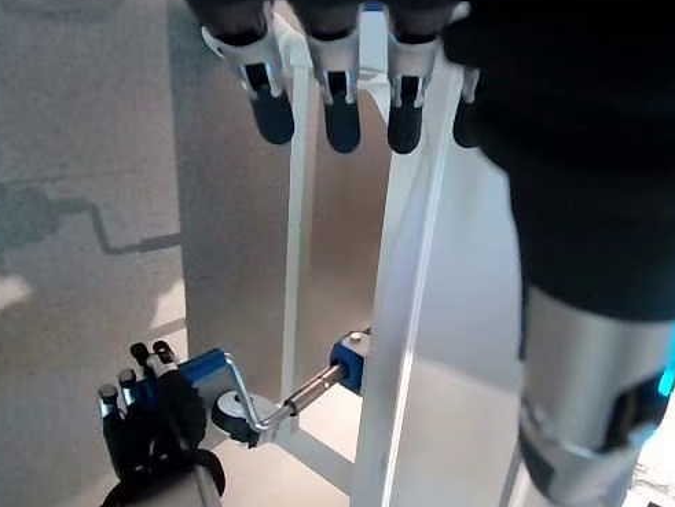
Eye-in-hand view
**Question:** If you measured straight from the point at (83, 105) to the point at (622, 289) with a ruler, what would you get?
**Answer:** Estimated: 685 millimeters.

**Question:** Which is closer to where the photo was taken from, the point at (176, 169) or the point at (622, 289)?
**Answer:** That would be the point at (622, 289).

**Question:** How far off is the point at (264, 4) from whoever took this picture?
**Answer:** 103 millimeters, roughly.

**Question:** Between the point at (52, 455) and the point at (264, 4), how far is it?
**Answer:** About 842 millimeters.

